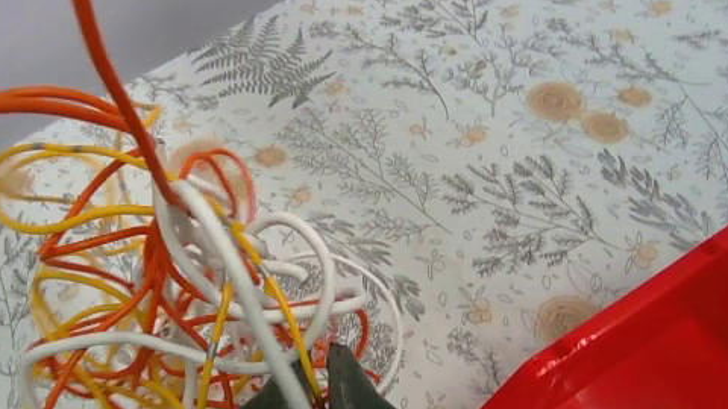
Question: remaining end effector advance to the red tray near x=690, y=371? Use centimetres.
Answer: 8.7cm

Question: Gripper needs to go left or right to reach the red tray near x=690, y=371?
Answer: Right

